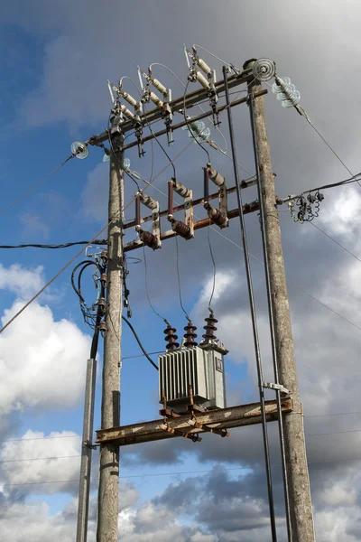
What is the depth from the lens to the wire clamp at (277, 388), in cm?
599.2
